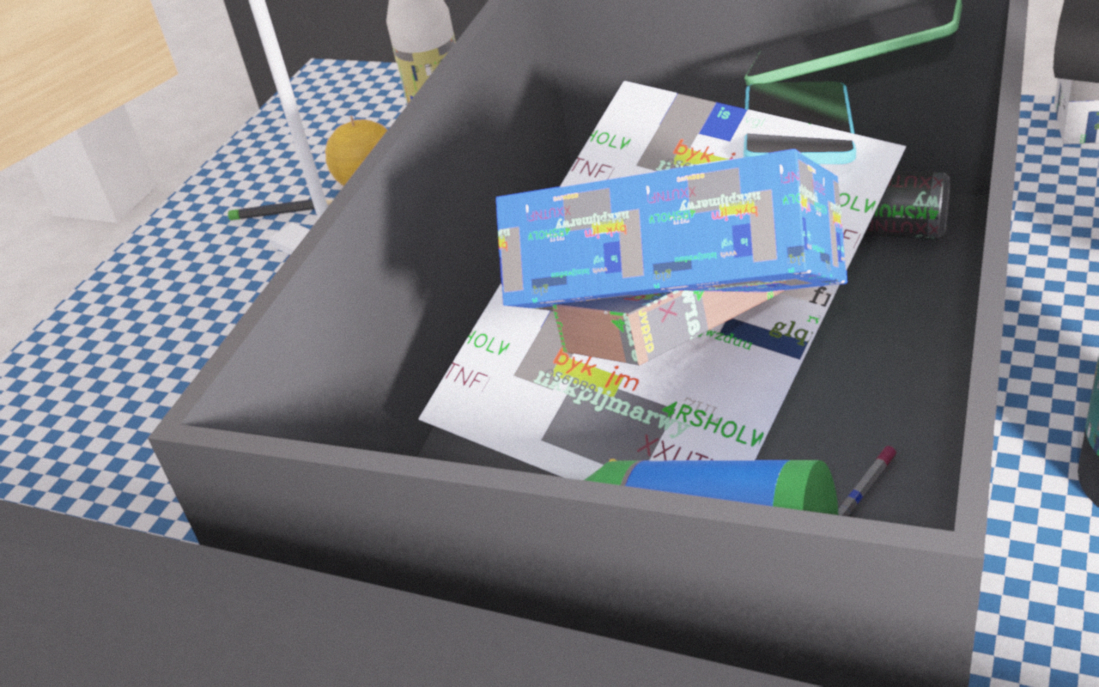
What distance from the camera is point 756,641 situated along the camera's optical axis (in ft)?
1.87

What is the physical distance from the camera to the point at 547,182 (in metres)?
1.10

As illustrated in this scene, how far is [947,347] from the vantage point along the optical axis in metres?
0.91

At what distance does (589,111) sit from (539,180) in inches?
3.42

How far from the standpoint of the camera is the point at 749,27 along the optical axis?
1012mm

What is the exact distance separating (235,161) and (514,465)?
1.903ft

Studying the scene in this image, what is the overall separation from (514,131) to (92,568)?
593mm

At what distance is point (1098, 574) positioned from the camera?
73.7 centimetres

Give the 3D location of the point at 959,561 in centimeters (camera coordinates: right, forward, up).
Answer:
(16.5, 49.3, -8.7)

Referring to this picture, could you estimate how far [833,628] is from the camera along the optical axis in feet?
1.79

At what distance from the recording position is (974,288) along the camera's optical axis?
0.95 m

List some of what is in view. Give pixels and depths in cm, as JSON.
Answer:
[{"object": "pencil", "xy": [272, 209], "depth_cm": 118.5}]

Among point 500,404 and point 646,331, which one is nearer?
point 646,331

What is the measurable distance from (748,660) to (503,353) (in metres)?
0.29

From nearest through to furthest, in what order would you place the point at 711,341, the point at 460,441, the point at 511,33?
the point at 711,341 → the point at 460,441 → the point at 511,33

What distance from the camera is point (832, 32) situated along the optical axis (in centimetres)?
96.3

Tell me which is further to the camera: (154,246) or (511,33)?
(154,246)

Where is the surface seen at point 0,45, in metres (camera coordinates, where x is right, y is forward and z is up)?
(-0.359, 0.801, 0.194)
